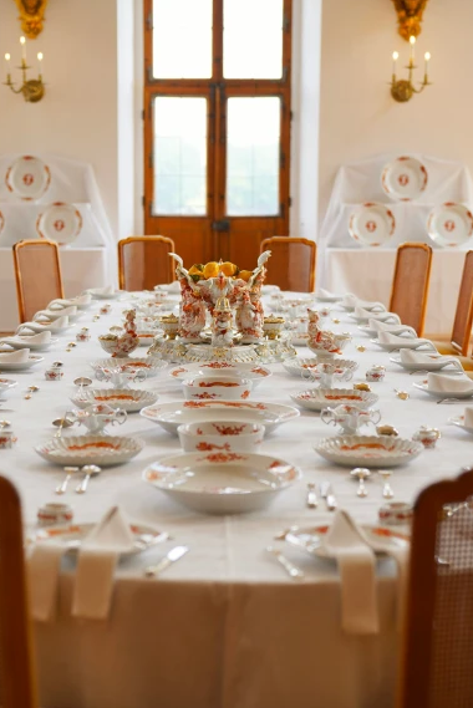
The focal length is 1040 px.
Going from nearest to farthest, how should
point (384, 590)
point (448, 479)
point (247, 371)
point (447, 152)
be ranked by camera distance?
point (448, 479)
point (384, 590)
point (247, 371)
point (447, 152)

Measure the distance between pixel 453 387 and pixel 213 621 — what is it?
1.45 metres

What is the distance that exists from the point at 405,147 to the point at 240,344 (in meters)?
4.78

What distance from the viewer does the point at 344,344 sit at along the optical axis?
353cm

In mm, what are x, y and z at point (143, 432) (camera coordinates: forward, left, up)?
(2365, 212, -179)

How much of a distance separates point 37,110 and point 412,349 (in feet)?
16.4

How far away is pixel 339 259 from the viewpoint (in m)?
7.33

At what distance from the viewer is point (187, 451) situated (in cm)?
206

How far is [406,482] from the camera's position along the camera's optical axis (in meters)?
1.94

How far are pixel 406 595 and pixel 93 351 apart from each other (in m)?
2.46

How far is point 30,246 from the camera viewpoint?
17.8 feet

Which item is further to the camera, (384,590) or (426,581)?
(384,590)

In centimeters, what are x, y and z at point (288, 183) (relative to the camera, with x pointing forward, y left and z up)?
(872, -43, 143)

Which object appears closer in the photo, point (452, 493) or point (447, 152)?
point (452, 493)

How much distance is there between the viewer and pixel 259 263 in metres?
3.73

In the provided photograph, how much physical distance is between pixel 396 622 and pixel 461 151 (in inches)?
270

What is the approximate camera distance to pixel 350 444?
2139 millimetres

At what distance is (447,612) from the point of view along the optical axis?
1.23 m

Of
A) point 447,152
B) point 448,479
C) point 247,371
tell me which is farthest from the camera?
point 447,152

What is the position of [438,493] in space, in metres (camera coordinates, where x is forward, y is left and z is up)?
(1.15, -0.22, -0.15)

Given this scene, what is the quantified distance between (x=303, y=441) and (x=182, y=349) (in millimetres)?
1097

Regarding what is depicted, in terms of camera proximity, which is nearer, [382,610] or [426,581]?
[426,581]

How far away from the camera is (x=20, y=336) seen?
3777 millimetres
